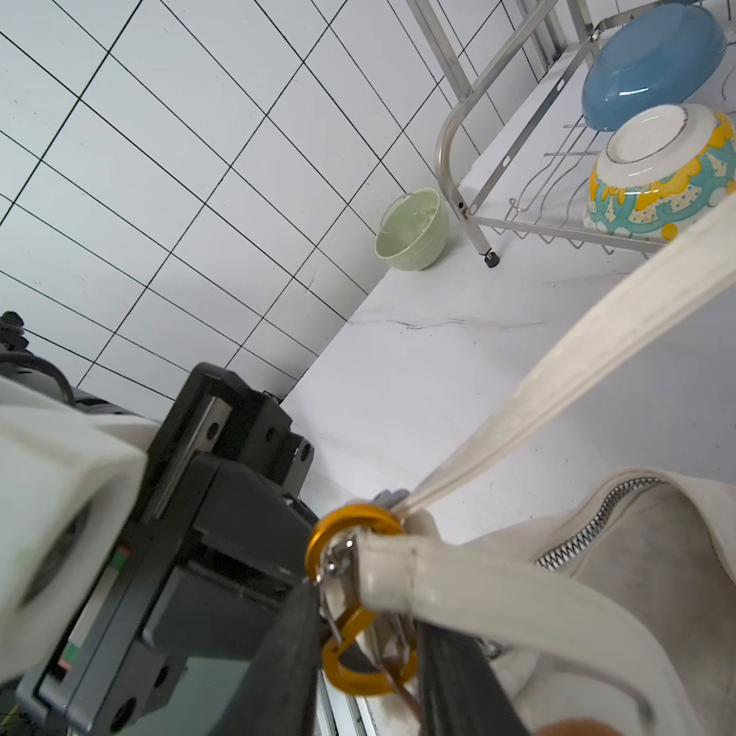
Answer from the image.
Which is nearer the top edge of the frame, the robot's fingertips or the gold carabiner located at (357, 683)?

the robot's fingertips

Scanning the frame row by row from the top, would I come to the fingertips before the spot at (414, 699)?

yes

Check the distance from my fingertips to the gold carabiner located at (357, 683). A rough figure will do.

2 cm

